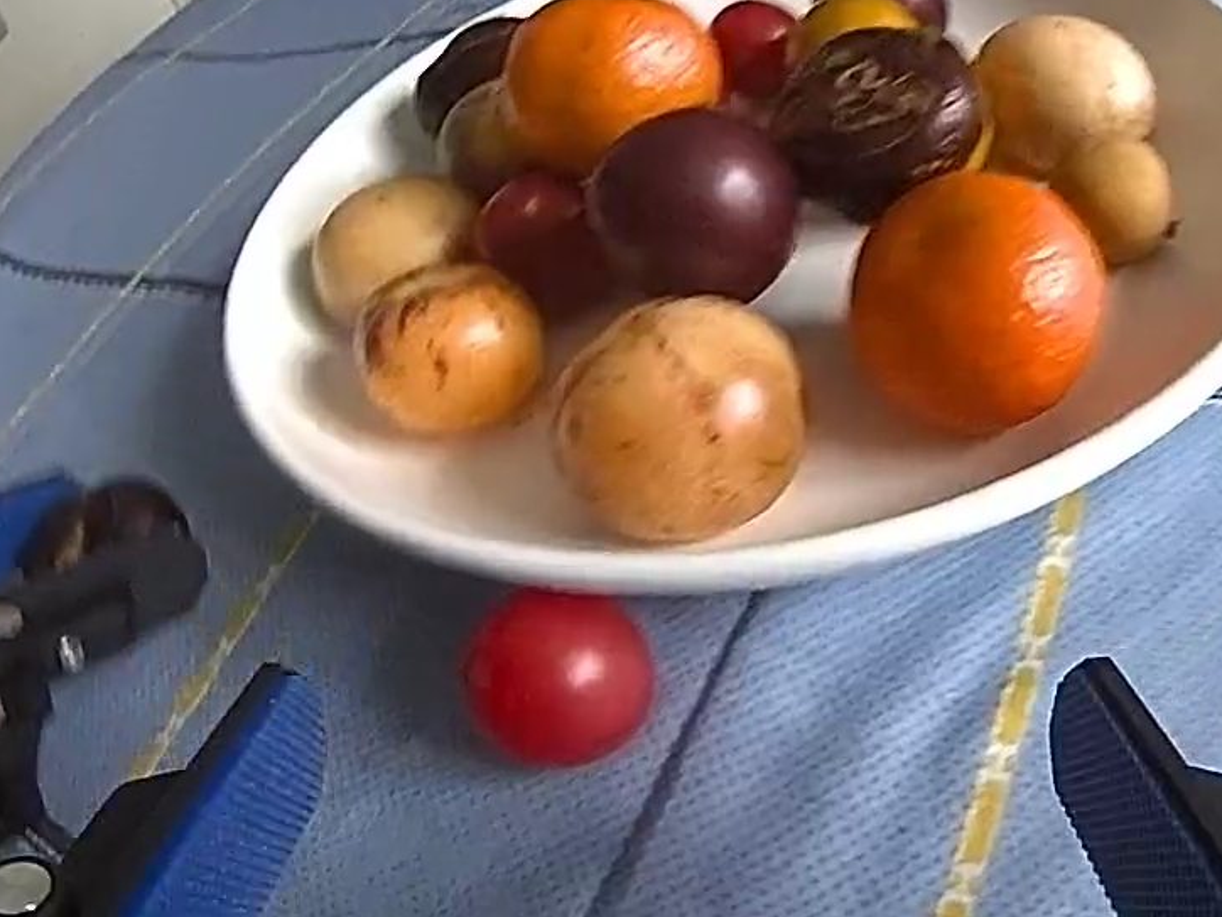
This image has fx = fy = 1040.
Vertical direction of the wide white ceramic plate at x=876, y=490 from the small red round fruit at x=559, y=672 in the frame: up
For the wide white ceramic plate at x=876, y=490 to get to the small red round fruit at x=559, y=672, it must be dragged across the image to the left.
